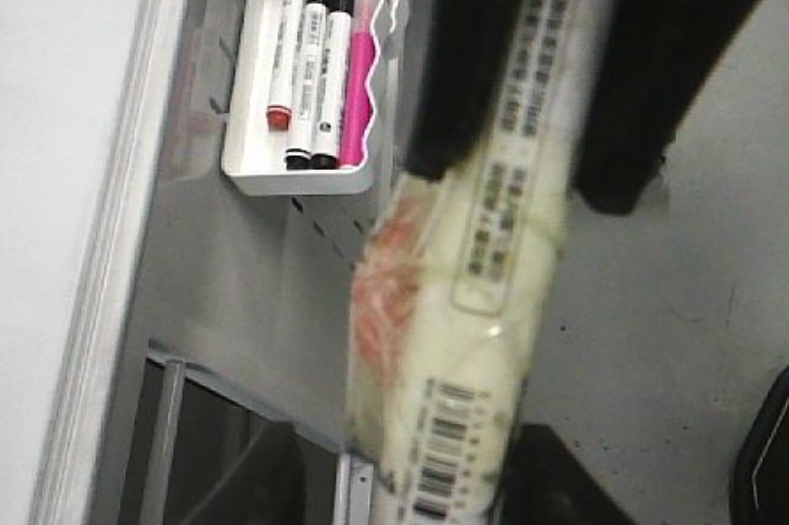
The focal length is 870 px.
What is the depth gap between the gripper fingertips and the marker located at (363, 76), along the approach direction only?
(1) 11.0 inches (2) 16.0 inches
(2) 16.0 inches
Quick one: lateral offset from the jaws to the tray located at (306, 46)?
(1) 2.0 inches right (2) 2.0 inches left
(2) 2.0 inches left
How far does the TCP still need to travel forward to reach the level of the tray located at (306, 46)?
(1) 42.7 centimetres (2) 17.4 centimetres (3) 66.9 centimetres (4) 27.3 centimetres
(1) 42.7 centimetres
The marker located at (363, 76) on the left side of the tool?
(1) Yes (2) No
(1) Yes
